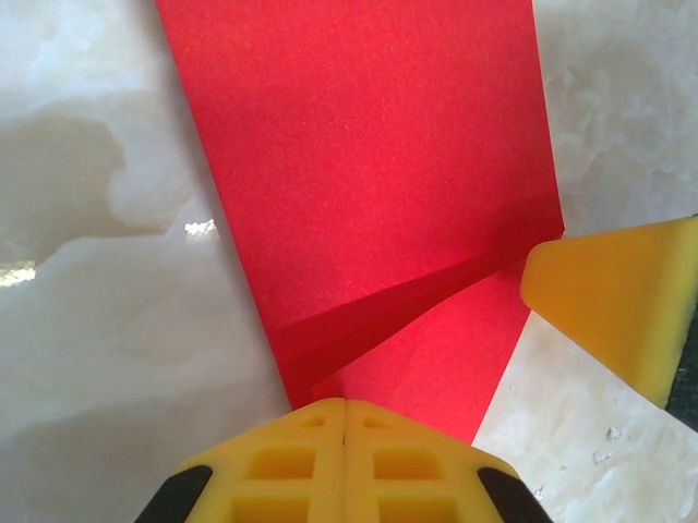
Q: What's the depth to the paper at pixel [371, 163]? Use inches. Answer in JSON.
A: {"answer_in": 4.4}
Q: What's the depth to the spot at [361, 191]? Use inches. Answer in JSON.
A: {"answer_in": 4.4}
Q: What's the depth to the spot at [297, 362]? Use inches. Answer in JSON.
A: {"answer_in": 4.2}
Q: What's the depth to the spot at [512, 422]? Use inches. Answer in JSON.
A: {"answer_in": 5.7}
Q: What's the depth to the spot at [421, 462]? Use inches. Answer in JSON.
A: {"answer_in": 2.8}
